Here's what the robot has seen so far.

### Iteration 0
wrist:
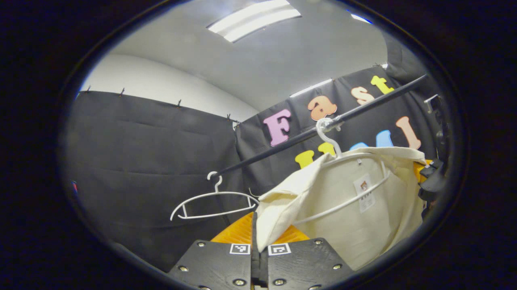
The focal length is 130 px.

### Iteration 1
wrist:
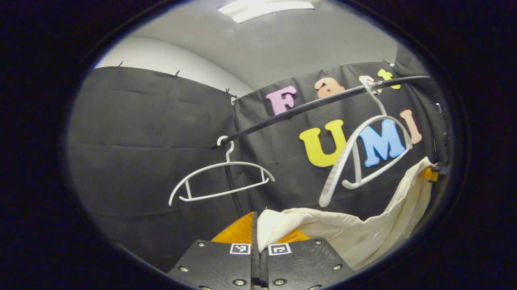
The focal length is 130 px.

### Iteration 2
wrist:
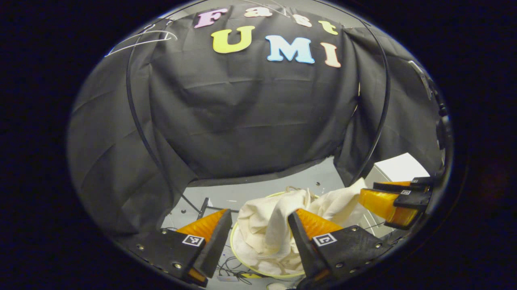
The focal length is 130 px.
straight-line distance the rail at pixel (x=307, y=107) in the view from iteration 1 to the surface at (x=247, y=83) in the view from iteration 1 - 2882mm
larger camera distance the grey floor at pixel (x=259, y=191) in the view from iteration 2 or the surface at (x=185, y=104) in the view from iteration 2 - the grey floor at pixel (x=259, y=191) in the view from iteration 2
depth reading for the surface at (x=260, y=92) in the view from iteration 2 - 742mm
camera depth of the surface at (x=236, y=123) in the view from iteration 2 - 840mm
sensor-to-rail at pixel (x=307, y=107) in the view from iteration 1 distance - 258mm
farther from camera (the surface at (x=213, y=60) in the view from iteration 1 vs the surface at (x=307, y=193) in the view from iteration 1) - the surface at (x=213, y=60) in the view from iteration 1
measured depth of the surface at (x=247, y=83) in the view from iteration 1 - 2630mm
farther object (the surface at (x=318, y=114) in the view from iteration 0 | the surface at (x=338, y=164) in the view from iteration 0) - the surface at (x=318, y=114) in the view from iteration 0
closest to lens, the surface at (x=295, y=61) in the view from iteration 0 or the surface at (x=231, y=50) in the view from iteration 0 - the surface at (x=231, y=50) in the view from iteration 0
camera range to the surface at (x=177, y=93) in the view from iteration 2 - 659mm
